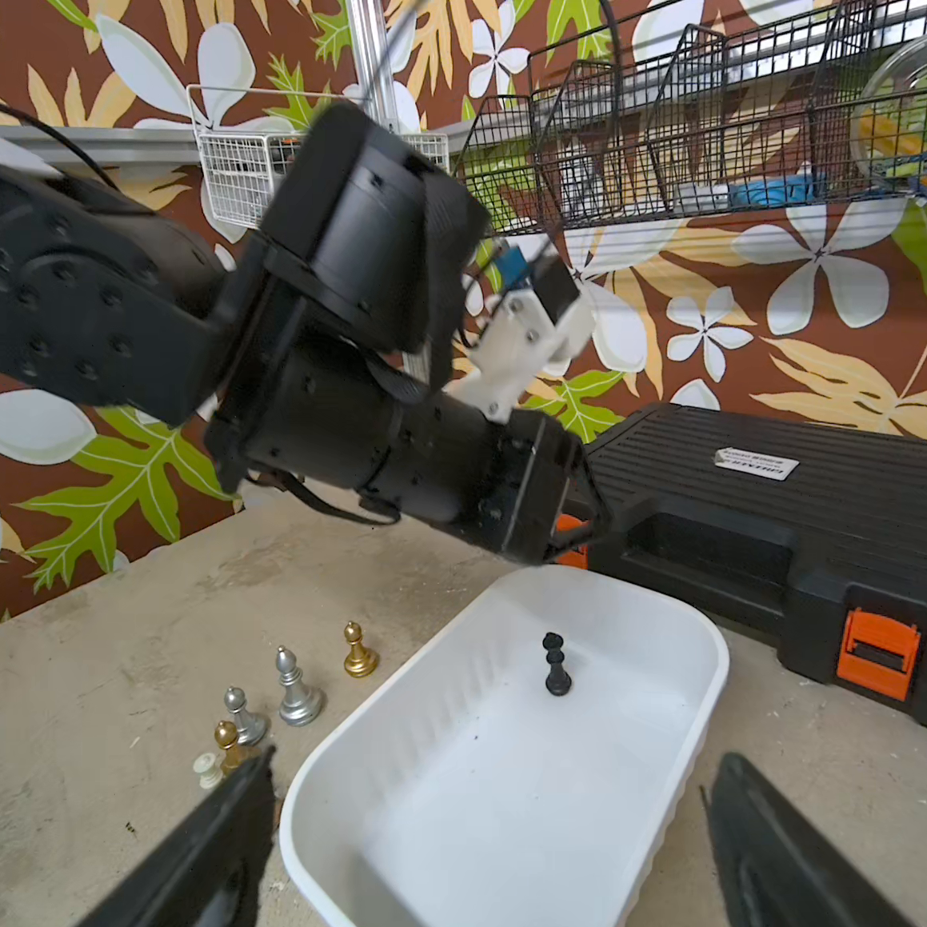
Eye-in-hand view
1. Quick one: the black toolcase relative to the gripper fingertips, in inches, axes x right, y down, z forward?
(10.1, -0.2, 10.2)
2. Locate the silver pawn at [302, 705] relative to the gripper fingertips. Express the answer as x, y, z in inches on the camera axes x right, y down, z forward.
(-5.2, 4.0, 11.4)
